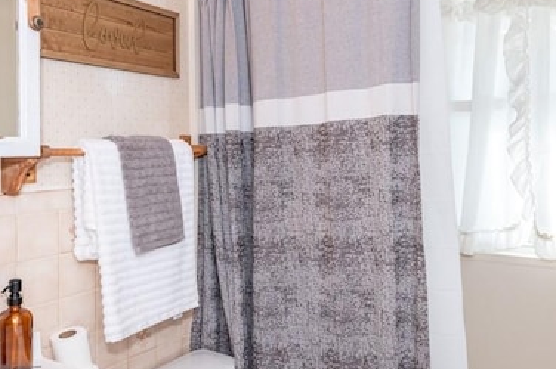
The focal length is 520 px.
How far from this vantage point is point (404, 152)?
1.39m

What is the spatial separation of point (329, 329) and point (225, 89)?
2.77 feet

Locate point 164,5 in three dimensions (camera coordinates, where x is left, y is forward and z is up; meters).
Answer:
(0.38, 1.77, 0.61)

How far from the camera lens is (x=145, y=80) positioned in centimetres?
171

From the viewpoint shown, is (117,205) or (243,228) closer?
(117,205)

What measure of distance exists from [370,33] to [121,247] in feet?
2.95

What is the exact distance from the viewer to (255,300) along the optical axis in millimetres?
1684

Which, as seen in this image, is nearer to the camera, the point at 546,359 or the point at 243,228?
the point at 243,228

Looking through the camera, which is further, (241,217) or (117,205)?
(241,217)

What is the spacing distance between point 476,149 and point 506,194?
22 centimetres

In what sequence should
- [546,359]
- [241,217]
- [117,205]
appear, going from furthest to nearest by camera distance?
1. [546,359]
2. [241,217]
3. [117,205]

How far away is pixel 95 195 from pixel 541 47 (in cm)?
175

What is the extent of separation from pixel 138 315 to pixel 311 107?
2.56 ft

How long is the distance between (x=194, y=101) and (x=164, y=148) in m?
0.36

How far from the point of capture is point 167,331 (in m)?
1.76

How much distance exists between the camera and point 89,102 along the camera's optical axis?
1539 millimetres

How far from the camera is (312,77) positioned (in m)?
1.55

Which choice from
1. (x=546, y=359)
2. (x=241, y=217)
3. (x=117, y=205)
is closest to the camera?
(x=117, y=205)

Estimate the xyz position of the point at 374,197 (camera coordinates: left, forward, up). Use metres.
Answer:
(-0.27, 1.44, -0.03)

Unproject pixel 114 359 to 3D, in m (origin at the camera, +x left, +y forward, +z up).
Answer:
(0.49, 1.59, -0.52)

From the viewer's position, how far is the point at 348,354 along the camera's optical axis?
151cm

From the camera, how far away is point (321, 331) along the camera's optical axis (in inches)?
61.7

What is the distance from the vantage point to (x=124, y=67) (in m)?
1.62
